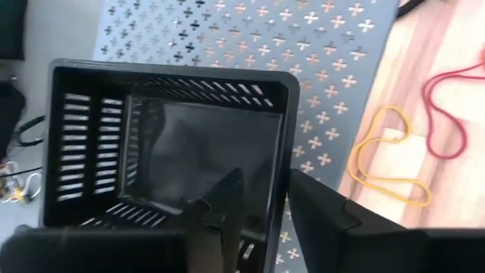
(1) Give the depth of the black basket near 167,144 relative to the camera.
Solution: Approximately 185 mm.
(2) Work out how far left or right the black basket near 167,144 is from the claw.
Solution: My estimate is 68 mm to the left.
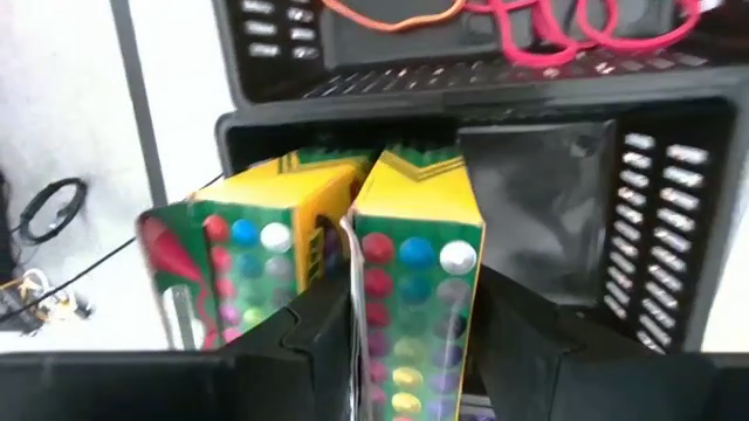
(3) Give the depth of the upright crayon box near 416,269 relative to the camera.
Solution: Approximately 81 mm.
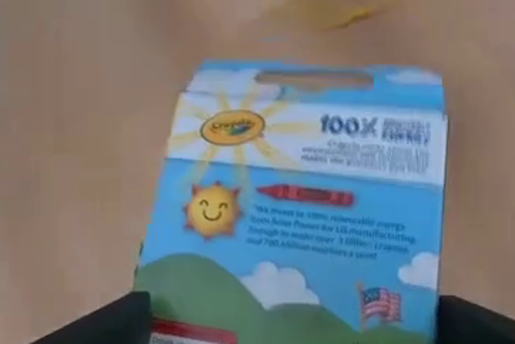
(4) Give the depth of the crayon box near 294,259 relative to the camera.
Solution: Approximately 106 mm.
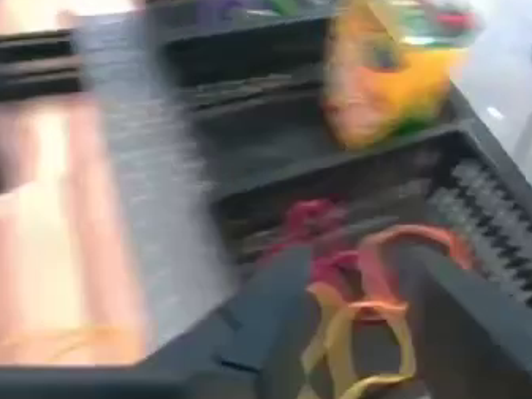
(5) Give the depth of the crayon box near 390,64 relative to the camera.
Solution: Approximately 274 mm.
